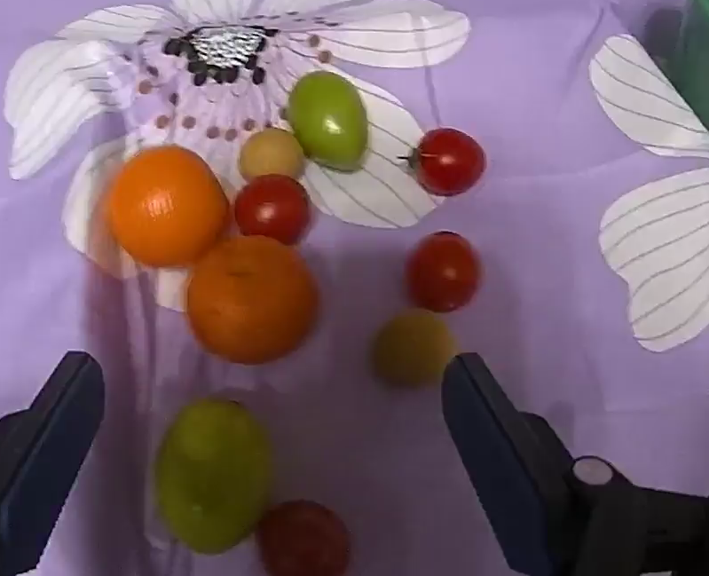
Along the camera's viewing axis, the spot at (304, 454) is 17.3 cm out.
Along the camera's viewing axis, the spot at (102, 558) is 13.1 cm out.
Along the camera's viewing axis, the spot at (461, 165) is 21.7 cm out.
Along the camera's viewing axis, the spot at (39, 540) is 7.1 cm out.
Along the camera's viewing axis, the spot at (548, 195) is 23.3 cm out.
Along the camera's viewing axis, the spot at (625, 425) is 18.4 cm out.
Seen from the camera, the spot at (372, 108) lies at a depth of 24.6 cm.
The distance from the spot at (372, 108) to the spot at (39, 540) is 22.4 cm.
